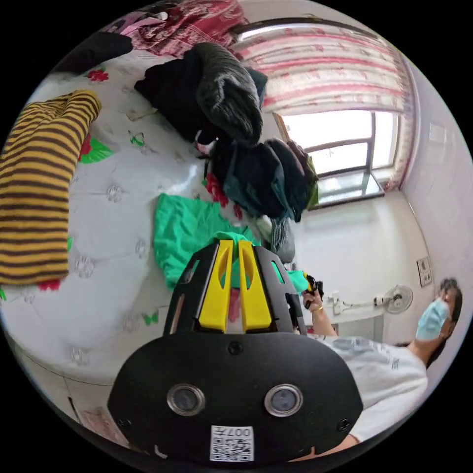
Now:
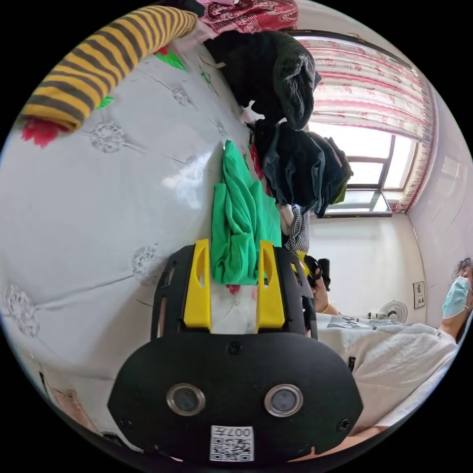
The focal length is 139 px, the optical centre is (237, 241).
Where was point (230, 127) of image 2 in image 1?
[175, 178]
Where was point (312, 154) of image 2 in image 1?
[269, 171]
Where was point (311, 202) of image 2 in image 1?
[282, 213]
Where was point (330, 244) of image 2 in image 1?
[327, 234]
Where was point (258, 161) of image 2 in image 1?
[219, 189]
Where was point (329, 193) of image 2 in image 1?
[297, 202]
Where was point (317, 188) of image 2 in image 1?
[283, 200]
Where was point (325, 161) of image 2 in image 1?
[285, 175]
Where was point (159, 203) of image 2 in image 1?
[125, 288]
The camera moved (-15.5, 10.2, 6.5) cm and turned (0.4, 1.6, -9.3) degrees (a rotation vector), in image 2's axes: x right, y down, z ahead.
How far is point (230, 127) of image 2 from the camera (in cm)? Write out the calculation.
Match in image 1: (175, 178)
Lens distortion: too large to triangulate
Depth by eye ≈ 32.1 cm
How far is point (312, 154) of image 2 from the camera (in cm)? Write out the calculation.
Match in image 1: (269, 171)
Lens distortion: too large to triangulate
Depth by eye ≈ 48.3 cm
